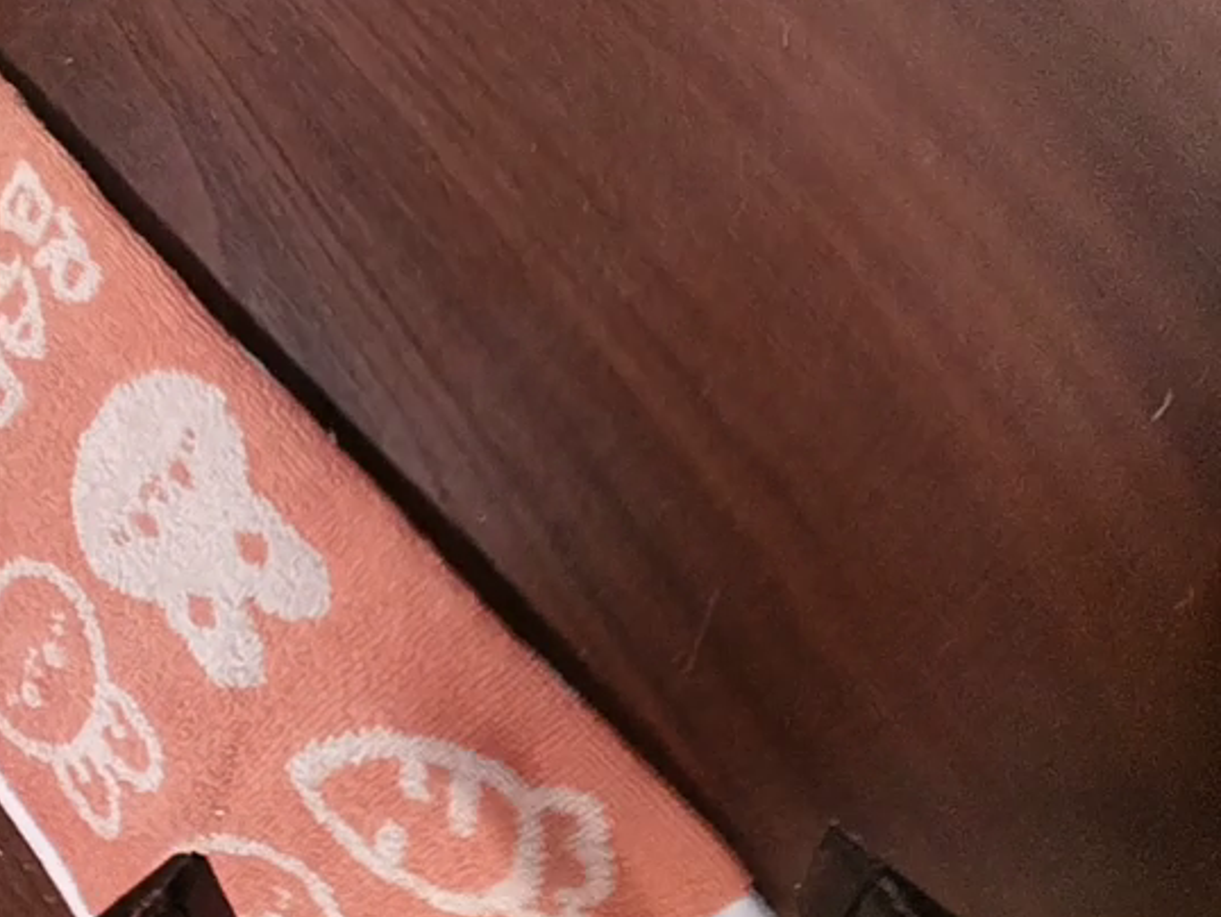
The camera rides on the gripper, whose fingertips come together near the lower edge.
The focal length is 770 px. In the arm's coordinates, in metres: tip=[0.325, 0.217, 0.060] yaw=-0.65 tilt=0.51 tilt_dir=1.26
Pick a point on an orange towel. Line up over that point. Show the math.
Orange towel: pixel (184, 638)
Going straight down, the gripper lands at: (559, 803)
Offset right in the image ≈ -0.078 m
Offset up in the image ≈ 0.028 m
Image right, in the arm's axes = (cos(yaw), sin(yaw)) = (cos(-0.65), sin(-0.65)) = (0.796, -0.605)
Image up, in the arm's axes = (-sin(yaw), cos(yaw)) = (0.605, 0.796)
Move = offset right × image right + offset up × image up = -0.078 × (0.796, -0.605) + 0.028 × (0.605, 0.796) = (-0.045, 0.069) m
Target = tip + move = (0.325, 0.217) + (-0.045, 0.069) = (0.280, 0.286) m
Distance to move = √((-0.045)² + 0.069²) = 0.082 m
Already lined up (within 0.02 m)? 0.082 ≥ 0.02, so no
